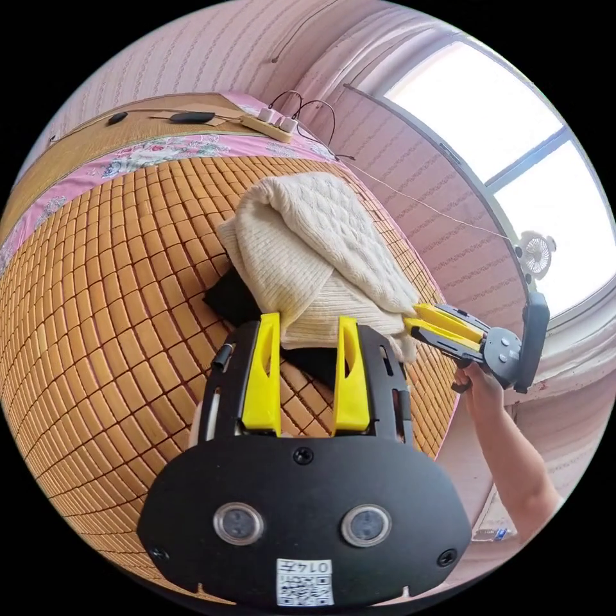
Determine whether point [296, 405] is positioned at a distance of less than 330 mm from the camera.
yes
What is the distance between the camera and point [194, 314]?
The depth is 167 mm.
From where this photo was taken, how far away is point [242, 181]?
About 270 mm.
